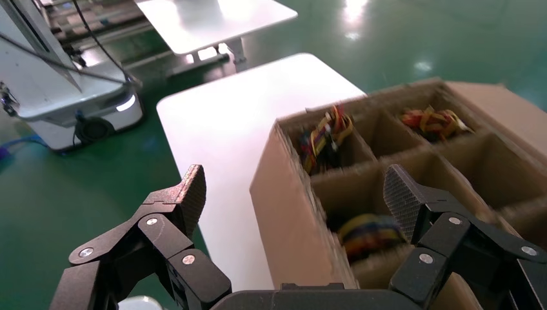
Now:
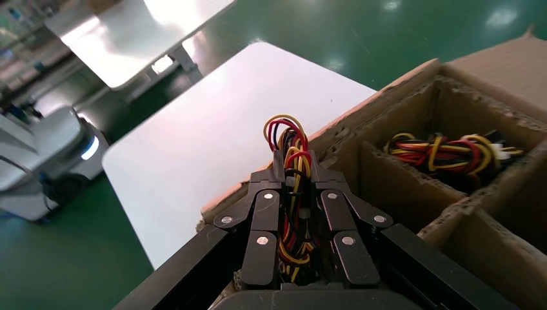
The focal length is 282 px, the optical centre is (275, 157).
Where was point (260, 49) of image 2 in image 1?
[307, 58]
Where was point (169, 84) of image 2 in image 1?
[207, 71]
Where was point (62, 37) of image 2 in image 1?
[138, 3]
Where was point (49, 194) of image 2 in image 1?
[78, 131]
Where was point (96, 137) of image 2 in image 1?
[133, 95]
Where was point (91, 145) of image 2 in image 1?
[128, 100]
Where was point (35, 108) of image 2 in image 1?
[82, 56]
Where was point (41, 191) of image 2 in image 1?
[74, 125]
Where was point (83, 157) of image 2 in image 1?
[118, 108]
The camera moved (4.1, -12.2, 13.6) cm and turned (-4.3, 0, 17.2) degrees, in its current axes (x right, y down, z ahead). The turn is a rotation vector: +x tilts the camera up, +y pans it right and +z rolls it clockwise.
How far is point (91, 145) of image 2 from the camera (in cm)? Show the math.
Match in image 1: (128, 100)
Lens distortion: small
Corrected for the turn = (128, 100) rotated by (4.3, 0, -17.2) degrees = (113, 125)
Parallax in x = 113 − 91 = 22 px
Pixels from centre = 113 − 275 = -162 px
Depth = (focal length × move right − pixels from centre × move ahead) ÷ parallax = (282 × 4.1 − (-162) × 13.6) ÷ 22 = (1156.2 − (-2203.2)) ÷ 22 = 3359.4 ÷ 22 = 152.7 cm
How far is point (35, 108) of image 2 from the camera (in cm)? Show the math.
Match in image 1: (82, 56)
Lens distortion: small
Corrected for the turn = (82, 56) rotated by (4.3, 0, -17.2) degrees = (53, 96)
Parallax in x = 53 − 35 = 18 px
Pixels from centre = 53 − 275 = -222 px
Depth = (focal length × move right − pixels from centre × move ahead) ÷ parallax = (282 × 4.1 − (-222) × 13.6) ÷ 18 = (1156.2 − (-3019.2)) ÷ 18 = 4175.4 ÷ 18 = 232.0 cm
